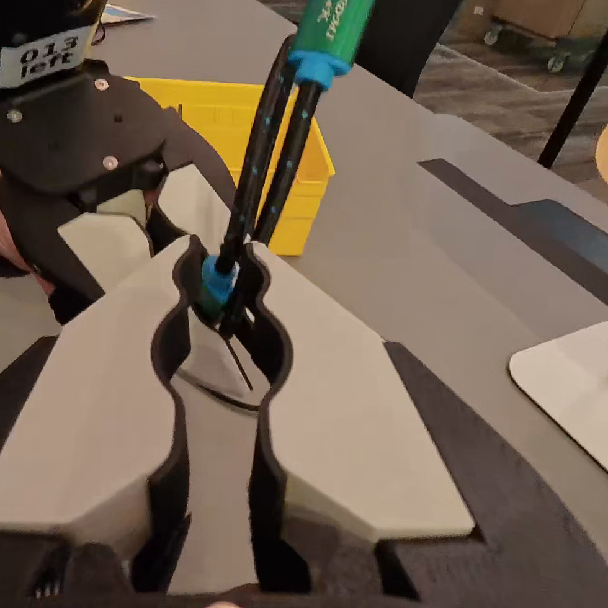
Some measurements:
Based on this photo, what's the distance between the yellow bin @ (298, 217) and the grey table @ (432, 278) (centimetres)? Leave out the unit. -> 15.6
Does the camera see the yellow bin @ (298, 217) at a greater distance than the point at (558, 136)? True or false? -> False
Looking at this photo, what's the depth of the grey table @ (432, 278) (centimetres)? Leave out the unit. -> 54.1
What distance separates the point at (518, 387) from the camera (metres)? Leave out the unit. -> 0.447
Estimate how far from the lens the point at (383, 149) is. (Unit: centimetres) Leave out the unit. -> 75.5
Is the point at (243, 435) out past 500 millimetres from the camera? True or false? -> False
